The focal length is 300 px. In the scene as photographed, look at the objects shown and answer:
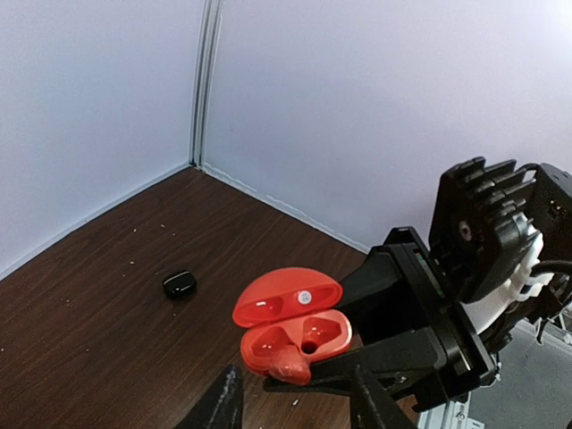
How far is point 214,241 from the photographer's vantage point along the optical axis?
57.0cm

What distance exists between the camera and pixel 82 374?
308 mm

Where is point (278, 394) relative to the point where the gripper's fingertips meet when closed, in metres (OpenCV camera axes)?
(-0.022, 0.181, 0.274)

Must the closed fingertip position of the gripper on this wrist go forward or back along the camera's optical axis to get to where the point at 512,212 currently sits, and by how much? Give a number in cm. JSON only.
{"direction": "back", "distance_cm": 2.4}

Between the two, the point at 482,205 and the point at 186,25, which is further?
the point at 186,25

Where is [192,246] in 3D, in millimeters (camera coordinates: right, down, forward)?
(-192, 42, 547)

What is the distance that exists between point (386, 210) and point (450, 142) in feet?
0.675

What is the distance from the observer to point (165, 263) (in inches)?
19.74

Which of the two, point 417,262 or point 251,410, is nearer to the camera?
point 417,262

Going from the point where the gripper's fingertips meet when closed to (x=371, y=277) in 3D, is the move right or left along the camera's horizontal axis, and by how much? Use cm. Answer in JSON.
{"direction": "right", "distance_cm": 3.7}

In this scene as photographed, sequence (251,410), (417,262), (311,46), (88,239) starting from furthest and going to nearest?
(311,46) > (88,239) > (251,410) > (417,262)

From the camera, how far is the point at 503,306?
0.353ft

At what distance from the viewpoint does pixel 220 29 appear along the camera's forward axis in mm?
609

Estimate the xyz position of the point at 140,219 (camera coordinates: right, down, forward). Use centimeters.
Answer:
(-31.7, -0.9, 57.0)

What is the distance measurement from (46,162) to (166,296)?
0.332 m

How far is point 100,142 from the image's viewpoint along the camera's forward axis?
19.93 inches

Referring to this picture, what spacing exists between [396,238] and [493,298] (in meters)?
0.068

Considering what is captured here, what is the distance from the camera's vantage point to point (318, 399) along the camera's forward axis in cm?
37.2

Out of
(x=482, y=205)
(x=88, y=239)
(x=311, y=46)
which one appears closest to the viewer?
(x=482, y=205)

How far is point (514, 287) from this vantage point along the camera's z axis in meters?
0.097

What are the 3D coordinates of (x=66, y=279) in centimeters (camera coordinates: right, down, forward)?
(-39.2, 9.6, 41.2)

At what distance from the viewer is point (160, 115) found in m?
0.628

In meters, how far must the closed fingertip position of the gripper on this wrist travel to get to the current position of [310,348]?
0.032

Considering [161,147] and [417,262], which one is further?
[161,147]

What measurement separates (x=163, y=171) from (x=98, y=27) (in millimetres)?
401

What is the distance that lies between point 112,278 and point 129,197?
0.241m

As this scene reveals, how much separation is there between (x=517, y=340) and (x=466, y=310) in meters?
0.601
